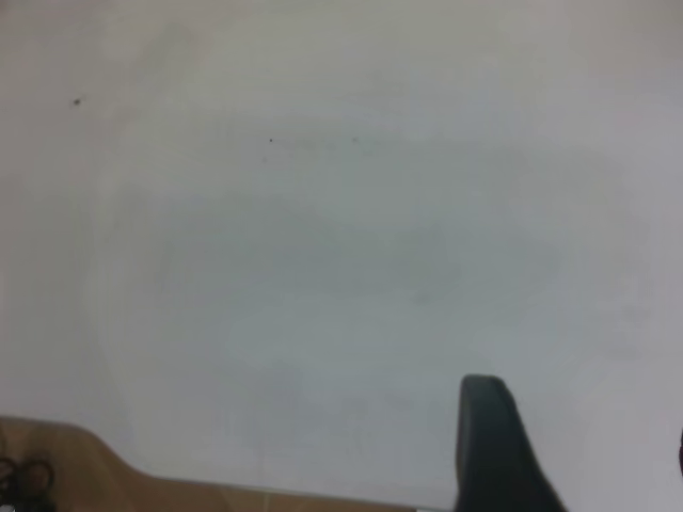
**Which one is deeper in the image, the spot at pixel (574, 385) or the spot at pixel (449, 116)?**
the spot at pixel (449, 116)

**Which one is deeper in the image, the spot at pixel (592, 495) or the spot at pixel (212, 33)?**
the spot at pixel (212, 33)

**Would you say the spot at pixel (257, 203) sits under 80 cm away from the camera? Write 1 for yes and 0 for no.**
1

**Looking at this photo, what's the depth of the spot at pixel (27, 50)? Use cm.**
54.2 cm

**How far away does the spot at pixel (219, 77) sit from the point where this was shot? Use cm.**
52.9 cm

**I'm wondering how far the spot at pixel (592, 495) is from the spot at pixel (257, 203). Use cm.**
29.5 cm

